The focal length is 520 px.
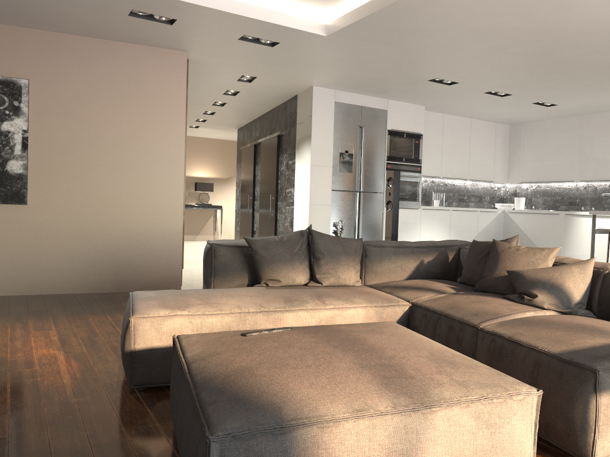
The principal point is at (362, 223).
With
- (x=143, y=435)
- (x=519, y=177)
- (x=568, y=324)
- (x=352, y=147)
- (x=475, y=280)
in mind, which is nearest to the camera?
(x=143, y=435)

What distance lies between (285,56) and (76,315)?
3173 mm

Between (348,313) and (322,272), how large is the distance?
492 millimetres

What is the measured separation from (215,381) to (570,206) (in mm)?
8064

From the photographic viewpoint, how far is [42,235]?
4.99m

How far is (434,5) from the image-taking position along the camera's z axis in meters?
3.99

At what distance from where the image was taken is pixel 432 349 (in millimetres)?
1981

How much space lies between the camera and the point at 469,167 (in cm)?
879

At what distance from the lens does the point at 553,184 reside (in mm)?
8903

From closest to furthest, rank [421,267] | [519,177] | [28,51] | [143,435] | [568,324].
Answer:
[143,435] → [568,324] → [421,267] → [28,51] → [519,177]

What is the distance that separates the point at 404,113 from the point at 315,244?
4.66 m

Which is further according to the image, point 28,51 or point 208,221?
point 208,221

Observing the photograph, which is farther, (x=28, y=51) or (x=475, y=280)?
(x=28, y=51)

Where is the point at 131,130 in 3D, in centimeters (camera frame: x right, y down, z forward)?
(-232, -94, 528)

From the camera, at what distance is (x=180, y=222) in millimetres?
5504

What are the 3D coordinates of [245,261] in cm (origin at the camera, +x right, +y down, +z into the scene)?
(-76, 25, 342)

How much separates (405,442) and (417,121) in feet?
22.0

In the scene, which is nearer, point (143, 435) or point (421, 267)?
point (143, 435)

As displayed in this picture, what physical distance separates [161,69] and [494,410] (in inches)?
196

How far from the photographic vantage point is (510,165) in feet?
30.4

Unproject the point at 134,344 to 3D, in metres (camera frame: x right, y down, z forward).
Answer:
(-1.10, 0.59, 2.53)

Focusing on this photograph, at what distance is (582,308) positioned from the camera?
2797 mm

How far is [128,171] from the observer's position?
17.3 feet
